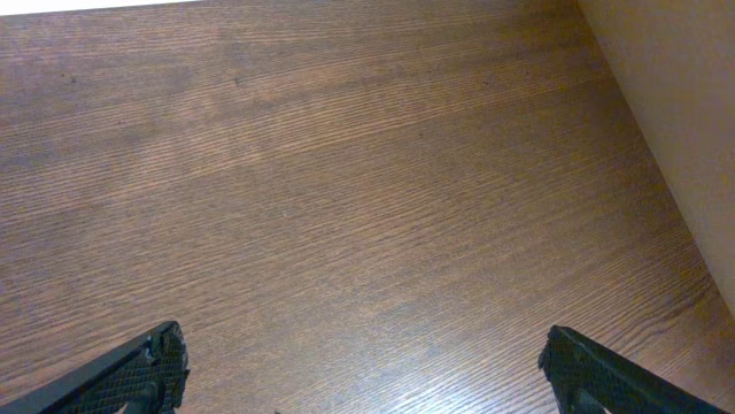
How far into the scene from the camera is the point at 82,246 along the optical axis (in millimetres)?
238

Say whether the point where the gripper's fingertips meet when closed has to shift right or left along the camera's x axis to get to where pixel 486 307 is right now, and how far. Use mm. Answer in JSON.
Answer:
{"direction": "right", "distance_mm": 104}

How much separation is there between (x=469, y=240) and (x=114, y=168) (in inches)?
11.02

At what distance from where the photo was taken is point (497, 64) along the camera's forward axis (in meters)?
0.393

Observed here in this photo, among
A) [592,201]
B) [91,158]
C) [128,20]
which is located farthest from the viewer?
[592,201]

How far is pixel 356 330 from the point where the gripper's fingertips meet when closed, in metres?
0.192

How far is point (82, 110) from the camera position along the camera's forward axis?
258 millimetres

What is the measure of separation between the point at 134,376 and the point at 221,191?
8.37 inches

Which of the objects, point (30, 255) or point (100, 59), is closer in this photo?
point (30, 255)

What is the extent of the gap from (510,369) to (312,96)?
283 mm

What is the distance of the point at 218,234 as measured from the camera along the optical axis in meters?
0.266

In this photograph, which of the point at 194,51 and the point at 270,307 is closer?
the point at 270,307

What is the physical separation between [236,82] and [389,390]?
266mm

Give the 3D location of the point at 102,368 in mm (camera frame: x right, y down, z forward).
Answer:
(-48, 30, 67)

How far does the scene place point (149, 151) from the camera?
265mm

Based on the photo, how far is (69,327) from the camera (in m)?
0.226

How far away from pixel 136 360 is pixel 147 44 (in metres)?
0.287

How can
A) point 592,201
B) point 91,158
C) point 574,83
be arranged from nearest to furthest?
point 91,158 → point 592,201 → point 574,83

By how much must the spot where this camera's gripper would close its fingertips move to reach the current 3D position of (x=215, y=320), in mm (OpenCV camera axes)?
(-100, 43, 156)

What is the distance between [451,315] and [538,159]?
0.186m

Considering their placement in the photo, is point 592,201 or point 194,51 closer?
point 194,51

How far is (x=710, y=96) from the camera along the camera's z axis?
37.7 cm

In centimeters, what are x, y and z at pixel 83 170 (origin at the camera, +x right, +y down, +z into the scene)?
(-19.0, -2.3, 24.9)

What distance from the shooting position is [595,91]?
17.00 inches

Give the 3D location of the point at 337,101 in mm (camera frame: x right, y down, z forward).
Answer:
(-23, -90, 323)

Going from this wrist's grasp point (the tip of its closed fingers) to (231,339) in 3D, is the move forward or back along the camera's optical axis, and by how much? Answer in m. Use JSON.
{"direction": "forward", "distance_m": 0.156}

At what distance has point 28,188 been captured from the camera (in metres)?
0.237
